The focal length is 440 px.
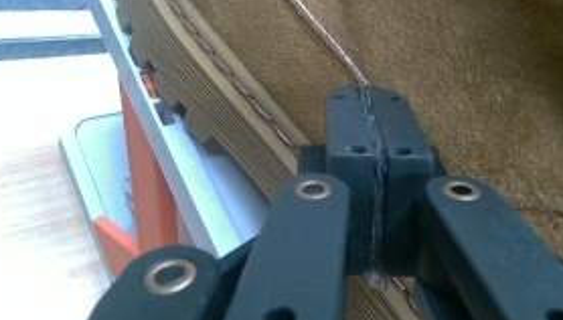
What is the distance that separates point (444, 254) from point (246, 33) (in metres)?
0.107

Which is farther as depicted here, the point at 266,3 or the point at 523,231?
the point at 266,3

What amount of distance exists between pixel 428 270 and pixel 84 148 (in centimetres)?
28.7

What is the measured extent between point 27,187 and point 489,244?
305 mm

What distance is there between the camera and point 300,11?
140mm

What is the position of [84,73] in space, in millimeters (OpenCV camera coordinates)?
(-152, -67, 356)

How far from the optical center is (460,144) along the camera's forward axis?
3.78 inches

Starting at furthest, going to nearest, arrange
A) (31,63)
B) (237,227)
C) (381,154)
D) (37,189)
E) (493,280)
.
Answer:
(31,63), (37,189), (237,227), (381,154), (493,280)

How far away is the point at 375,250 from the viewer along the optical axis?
8.7 centimetres

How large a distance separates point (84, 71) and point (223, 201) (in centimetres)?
26.5

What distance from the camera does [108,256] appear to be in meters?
0.278

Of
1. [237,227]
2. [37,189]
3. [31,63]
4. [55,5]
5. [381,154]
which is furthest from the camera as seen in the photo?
[55,5]

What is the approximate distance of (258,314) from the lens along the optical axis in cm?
5.4

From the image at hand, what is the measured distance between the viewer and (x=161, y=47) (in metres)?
0.158

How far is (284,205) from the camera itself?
0.074 meters

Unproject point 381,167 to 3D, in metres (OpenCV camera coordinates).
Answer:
(0.020, 0.001, 0.084)

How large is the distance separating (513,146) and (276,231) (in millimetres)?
58

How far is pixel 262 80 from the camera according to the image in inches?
5.73

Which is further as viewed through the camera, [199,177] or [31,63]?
[31,63]

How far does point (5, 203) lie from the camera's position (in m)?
0.290

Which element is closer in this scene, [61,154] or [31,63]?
[61,154]

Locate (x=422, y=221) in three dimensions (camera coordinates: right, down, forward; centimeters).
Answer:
(2.5, 1.1, 7.7)

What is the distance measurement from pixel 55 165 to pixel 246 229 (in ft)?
0.726
